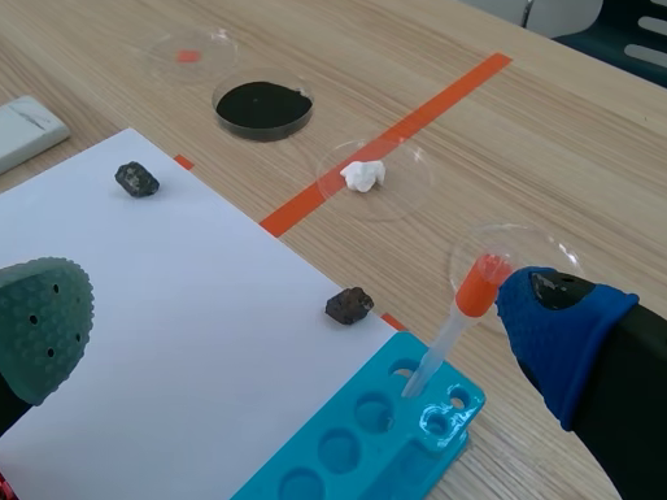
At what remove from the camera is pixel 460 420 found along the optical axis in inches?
10.19

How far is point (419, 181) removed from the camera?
16.01 inches

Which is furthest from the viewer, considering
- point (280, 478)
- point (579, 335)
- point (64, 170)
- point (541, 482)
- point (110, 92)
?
point (110, 92)

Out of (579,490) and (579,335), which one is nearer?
(579,335)

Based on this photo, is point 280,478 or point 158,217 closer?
point 280,478

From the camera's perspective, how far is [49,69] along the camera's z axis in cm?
49.2

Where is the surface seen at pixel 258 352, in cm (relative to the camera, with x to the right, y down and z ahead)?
(-4.6, 6.3, 31.2)

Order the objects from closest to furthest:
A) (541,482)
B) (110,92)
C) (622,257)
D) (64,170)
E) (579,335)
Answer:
1. (579,335)
2. (541,482)
3. (622,257)
4. (64,170)
5. (110,92)

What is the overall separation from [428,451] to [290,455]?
0.071m

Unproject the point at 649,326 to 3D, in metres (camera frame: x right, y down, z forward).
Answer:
(0.050, 0.012, 0.079)

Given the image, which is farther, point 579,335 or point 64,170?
point 64,170

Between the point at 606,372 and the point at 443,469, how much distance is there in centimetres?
19.9

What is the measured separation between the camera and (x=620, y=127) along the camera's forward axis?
0.453 metres

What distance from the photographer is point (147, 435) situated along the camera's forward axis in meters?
0.279

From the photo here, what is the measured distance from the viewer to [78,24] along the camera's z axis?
1.782 ft

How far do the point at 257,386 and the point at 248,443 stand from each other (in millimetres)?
34

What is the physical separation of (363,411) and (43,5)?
566 millimetres

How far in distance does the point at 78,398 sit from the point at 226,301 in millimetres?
102

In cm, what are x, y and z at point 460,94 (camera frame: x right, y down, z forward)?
(11.9, -14.6, 47.9)

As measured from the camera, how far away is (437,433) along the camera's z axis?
262 mm

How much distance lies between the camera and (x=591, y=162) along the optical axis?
0.424 metres

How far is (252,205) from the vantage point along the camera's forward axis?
38.7 cm

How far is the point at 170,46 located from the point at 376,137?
24.3 centimetres
